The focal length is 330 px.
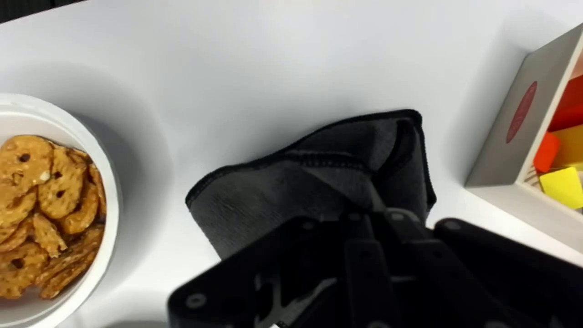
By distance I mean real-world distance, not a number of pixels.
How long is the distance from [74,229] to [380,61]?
26.6 centimetres

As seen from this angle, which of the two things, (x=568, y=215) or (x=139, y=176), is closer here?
(x=568, y=215)

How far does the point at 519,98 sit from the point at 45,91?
38.2 cm

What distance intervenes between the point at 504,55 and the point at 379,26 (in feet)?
0.37

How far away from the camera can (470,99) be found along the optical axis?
288mm

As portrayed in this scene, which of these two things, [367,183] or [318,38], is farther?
[318,38]

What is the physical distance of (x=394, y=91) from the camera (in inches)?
11.24

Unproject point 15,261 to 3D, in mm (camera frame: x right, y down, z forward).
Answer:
(-194, 67, 234)

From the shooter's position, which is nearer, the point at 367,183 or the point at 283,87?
the point at 367,183

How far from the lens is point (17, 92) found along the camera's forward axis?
0.27m

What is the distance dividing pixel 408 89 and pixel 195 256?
0.23 meters

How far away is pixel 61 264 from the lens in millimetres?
226

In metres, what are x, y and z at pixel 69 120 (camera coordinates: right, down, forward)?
(-0.140, -0.028, 0.210)

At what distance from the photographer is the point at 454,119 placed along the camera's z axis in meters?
0.28

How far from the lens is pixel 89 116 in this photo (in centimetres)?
27.2

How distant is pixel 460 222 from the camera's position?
4.79 inches

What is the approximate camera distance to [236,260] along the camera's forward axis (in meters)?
0.10

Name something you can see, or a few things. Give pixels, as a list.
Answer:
- towel (264, 200)
